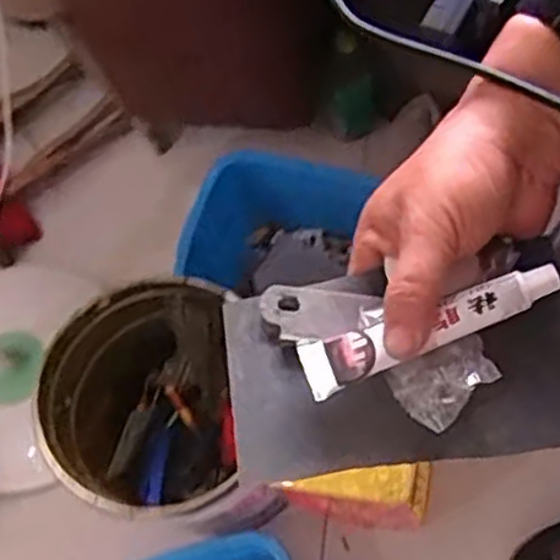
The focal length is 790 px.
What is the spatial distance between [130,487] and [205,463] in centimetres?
10.6

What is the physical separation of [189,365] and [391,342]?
84.4cm

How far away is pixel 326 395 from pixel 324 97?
1008mm

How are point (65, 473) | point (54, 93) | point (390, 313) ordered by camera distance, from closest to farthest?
1. point (390, 313)
2. point (65, 473)
3. point (54, 93)

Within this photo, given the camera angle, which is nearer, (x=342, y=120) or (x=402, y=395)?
(x=402, y=395)

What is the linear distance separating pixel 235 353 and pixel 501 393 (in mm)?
135

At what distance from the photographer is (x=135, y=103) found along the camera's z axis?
1.431 m

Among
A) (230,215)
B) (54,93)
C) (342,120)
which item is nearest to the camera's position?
(230,215)

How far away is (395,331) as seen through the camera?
0.359 meters

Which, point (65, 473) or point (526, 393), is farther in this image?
point (65, 473)

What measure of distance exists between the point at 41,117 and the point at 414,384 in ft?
4.142

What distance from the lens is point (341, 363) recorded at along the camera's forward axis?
37.2 cm

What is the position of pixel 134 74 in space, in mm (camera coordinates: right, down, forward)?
(-223, -318, 1378)

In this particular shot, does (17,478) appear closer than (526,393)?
No

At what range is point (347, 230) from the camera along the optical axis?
1.299 m

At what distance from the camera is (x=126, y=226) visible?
1483mm

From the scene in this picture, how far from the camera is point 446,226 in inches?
14.02

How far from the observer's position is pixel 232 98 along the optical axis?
131.3 centimetres

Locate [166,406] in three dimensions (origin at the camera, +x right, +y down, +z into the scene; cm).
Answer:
(-16.2, 18.5, 115.8)

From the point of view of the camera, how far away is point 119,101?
1439 mm

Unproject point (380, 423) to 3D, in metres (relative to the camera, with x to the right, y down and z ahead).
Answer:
(0.047, 0.068, 0.367)

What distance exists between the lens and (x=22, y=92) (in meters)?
1.491

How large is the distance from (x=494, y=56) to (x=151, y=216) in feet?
3.827
